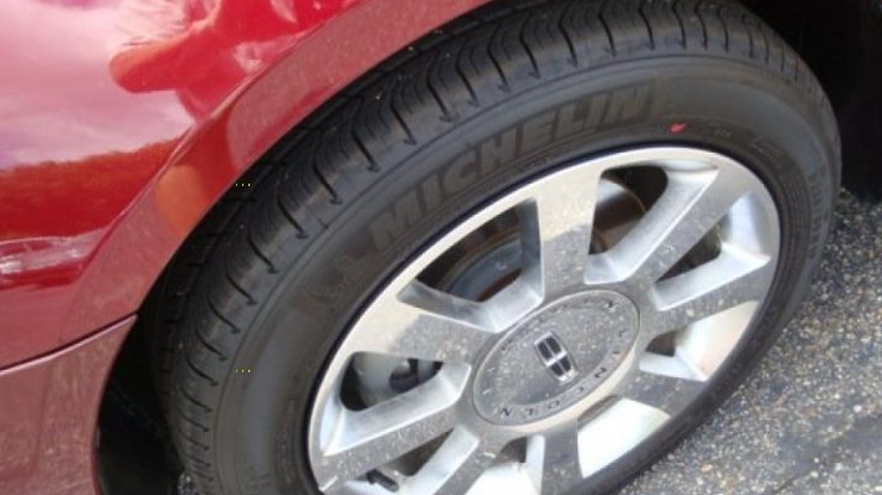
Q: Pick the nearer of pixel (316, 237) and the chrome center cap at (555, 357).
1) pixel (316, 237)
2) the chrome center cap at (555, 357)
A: 1)
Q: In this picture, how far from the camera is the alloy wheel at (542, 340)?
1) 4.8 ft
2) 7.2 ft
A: 1)
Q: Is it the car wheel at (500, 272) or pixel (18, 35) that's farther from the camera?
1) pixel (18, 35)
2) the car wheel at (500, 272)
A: 2)
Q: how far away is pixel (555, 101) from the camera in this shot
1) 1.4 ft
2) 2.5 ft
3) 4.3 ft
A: 3)
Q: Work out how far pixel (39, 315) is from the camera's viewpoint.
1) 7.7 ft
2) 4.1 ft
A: 2)
